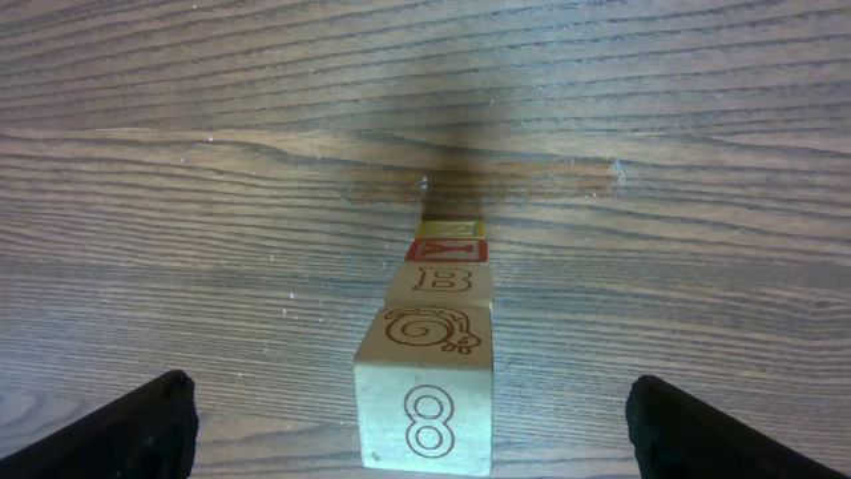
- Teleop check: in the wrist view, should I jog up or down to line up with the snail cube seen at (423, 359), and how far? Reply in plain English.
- Just 0.4 inches up.
